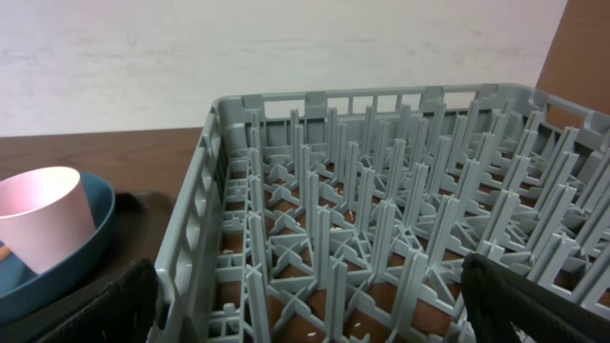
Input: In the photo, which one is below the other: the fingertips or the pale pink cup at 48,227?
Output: The fingertips.
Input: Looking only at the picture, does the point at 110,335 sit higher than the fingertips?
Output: No.
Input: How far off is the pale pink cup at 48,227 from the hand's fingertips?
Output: 267mm.
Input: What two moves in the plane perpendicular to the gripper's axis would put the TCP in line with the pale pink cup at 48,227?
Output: Left by 214mm, then down by 79mm.
